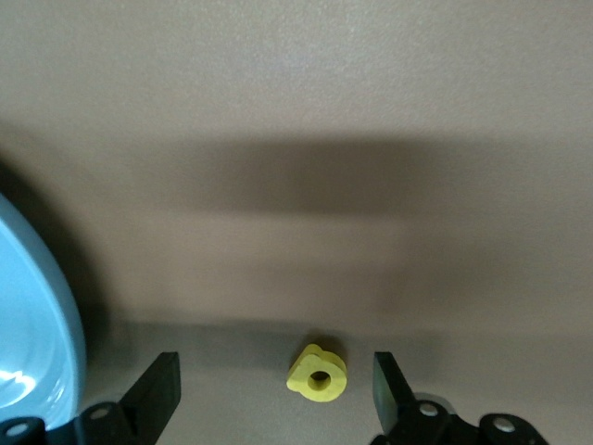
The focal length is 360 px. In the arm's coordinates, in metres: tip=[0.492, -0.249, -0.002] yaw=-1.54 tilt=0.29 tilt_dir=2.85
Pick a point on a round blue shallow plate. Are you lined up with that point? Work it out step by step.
Round blue shallow plate: at (42, 338)
Where the gripper would land: (278, 353)
Offset right in the picture: about -0.110 m
Offset up in the picture: about 0.011 m
Picture right, in the arm's axes = (cos(yaw), sin(yaw)) = (cos(-1.54), sin(-1.54)) = (0.031, -1.000)
Picture up, in the arm's axes = (-sin(yaw), cos(yaw)) = (1.000, 0.031)
Move = offset right * picture right + offset up * picture up = -0.110 * (0.031, -1.000) + 0.011 * (1.000, 0.031) = (0.008, 0.110) m
Target = tip + move = (0.492, -0.249) + (0.008, 0.110) = (0.500, -0.139) m
Distance to move = sqrt(0.008^2 + 0.110^2) = 0.110 m
Lined up (within 0.02 m)? 0.110 >= 0.02, so no
